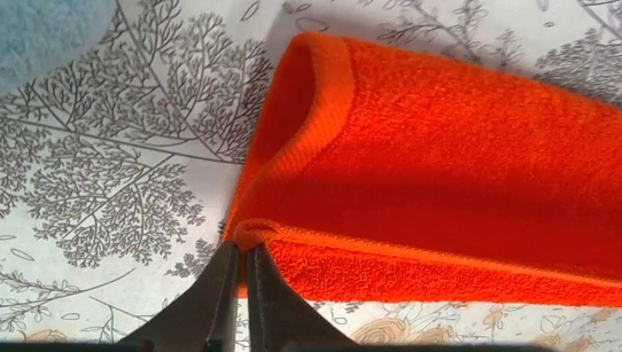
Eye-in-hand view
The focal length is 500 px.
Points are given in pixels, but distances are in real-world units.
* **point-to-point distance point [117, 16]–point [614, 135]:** 8 in.
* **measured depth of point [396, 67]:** 6 in.
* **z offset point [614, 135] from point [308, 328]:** 5 in.
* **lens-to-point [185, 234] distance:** 7 in.
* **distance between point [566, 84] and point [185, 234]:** 7 in.
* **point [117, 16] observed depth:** 5 in.
